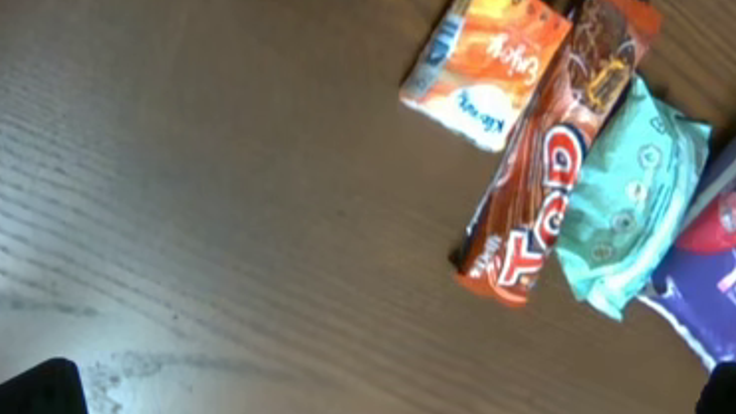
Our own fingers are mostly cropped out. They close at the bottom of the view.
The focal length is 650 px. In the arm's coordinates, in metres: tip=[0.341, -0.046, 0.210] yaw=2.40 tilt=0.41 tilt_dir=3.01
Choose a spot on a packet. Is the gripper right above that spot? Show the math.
Packet: pixel (512, 230)
Going straight down, the gripper lands at: (224, 143)
Gap right in the image ≈ 0.141 m
Gap up in the image ≈ -0.050 m
Image right, in the arm's axes = (cos(yaw), sin(yaw)) = (cos(2.40), sin(2.40)) = (-0.737, 0.675)
Image up, in the arm's axes = (-sin(yaw), cos(yaw)) = (-0.675, -0.737)
Move = gap right × image right + gap up × image up = 0.141 × (-0.737, 0.675) + (-0.050) × (-0.675, -0.737) = (-0.070, 0.132) m
New position = tip + move = (0.341, -0.046) + (-0.070, 0.132) = (0.271, 0.086) m
Distance to move = √((-0.070)² + 0.132²) = 0.149 m
Lined up (within 0.02 m)? 0.149 ≥ 0.02, so no
